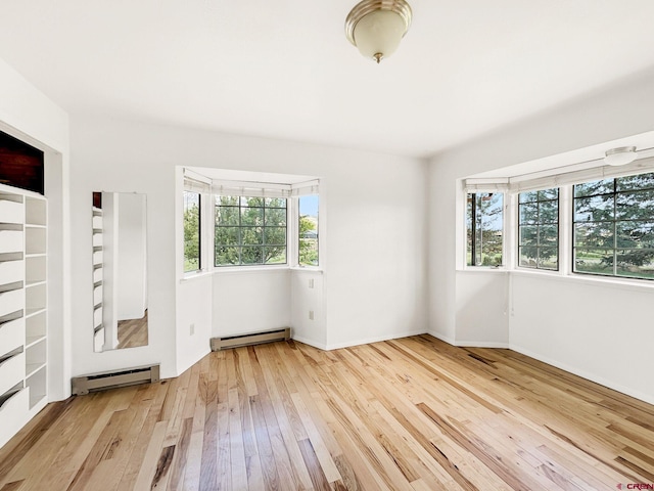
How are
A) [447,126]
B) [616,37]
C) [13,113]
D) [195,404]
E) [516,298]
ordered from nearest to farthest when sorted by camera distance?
[616,37]
[13,113]
[195,404]
[447,126]
[516,298]

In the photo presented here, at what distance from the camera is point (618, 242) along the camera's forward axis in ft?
8.71

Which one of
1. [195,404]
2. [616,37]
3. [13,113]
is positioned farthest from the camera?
[195,404]

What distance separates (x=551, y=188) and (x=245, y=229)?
11.8 ft

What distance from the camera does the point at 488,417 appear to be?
2146 millimetres

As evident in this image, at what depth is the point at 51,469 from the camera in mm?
1676

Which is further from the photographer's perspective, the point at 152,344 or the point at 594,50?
the point at 152,344

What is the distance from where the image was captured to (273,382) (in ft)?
8.83

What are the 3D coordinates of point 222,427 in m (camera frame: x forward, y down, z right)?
(2.05, 1.31, -0.76)

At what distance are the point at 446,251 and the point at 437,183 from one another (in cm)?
91

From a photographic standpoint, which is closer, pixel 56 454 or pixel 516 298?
pixel 56 454

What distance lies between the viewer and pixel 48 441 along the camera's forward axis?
1902mm

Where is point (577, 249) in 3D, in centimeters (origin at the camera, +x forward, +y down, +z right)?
(297, 4, 263)

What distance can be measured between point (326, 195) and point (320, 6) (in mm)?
2141

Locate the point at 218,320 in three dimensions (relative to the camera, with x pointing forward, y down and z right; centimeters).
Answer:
(345, 91, -132)

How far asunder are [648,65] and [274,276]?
3.69m

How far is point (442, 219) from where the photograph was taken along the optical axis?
374cm

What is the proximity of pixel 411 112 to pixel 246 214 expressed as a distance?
7.48 ft

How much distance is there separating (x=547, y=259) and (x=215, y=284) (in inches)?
152

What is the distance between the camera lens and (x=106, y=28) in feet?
4.78

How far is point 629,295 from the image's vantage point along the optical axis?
8.08ft

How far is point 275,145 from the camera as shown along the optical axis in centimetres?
316
